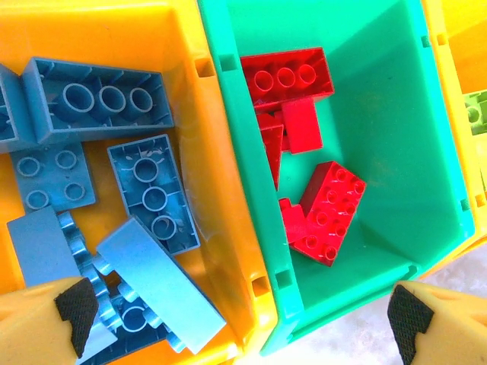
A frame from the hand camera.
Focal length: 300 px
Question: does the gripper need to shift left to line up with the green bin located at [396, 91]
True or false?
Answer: False

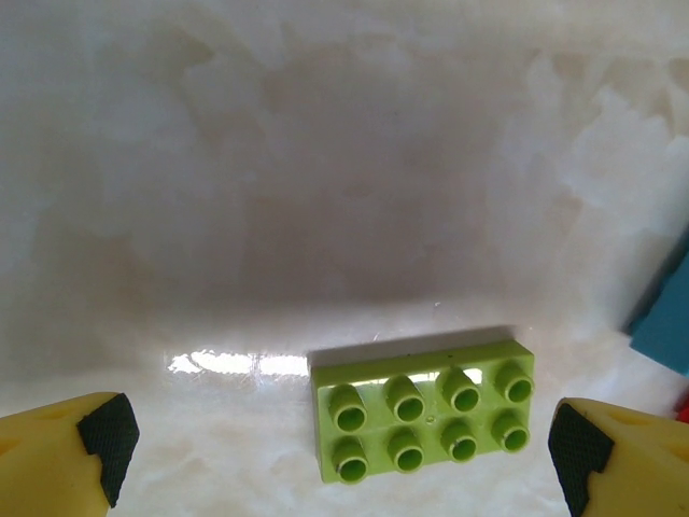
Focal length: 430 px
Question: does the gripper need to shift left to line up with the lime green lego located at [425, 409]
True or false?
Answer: False

